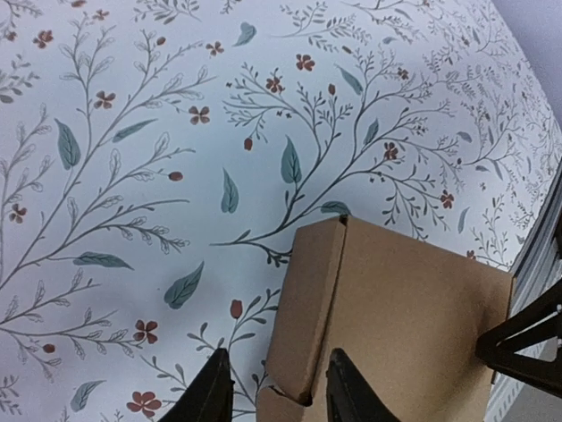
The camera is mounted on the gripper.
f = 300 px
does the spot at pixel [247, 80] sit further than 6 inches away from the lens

Yes

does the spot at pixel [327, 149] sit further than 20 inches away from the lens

No

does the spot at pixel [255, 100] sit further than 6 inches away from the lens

Yes

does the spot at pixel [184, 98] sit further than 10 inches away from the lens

No

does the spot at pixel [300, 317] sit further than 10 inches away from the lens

No

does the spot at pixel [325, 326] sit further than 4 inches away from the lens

Yes

